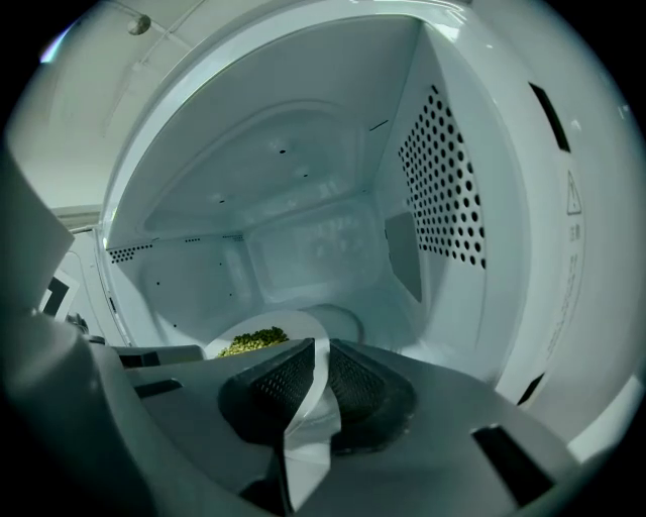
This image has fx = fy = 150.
* **camera depth of the spot at pixel (296, 179) (cm):** 17.3
* **the spot at pixel (232, 196) farther than the spot at pixel (214, 152) by (cm):** 9.9
* **closer to camera (the spot at pixel (267, 186) vs the spot at pixel (440, 343)):** spot at pixel (440, 343)
* **camera range to the spot at pixel (400, 164) (cm):** 8.4
* **sensor-to-spot at pixel (295, 330) distance (cm):** 13.4
